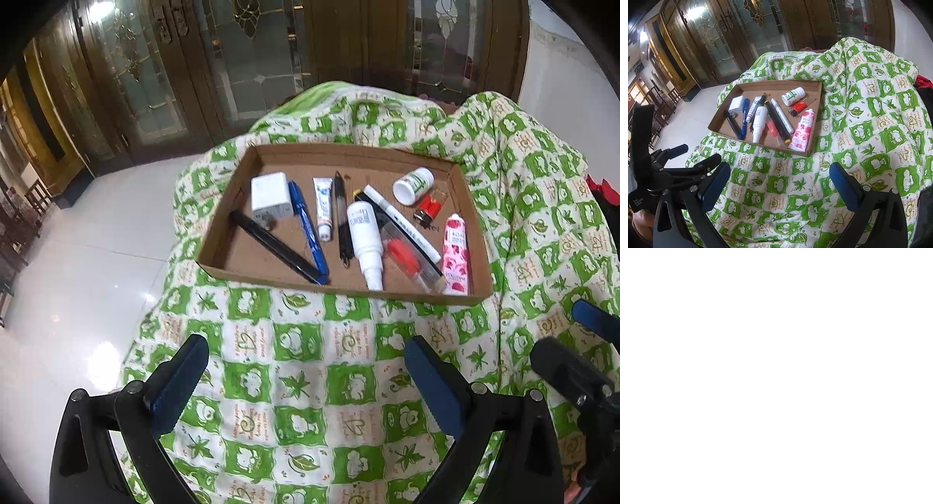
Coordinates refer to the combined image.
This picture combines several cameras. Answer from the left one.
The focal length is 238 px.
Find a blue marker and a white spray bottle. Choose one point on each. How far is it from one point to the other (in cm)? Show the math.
Blue marker: pixel (308, 231), depth ≈ 25.8 cm
White spray bottle: pixel (365, 242), depth ≈ 22.4 cm
Gap in the image plane ≈ 5.7 cm
Depth gap = 25.8 - 22.4 = 3.4 cm
Straight-line distance = √(gap in the image plane² + depth gap²) = √(5.7² + 3.4²) = 6.6 cm
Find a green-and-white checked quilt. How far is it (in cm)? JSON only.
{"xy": [302, 372], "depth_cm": 19.4}
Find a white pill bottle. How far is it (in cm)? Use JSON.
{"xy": [413, 185], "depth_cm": 25.2}
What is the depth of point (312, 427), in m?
0.17
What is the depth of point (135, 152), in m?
1.32
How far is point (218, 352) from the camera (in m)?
0.20
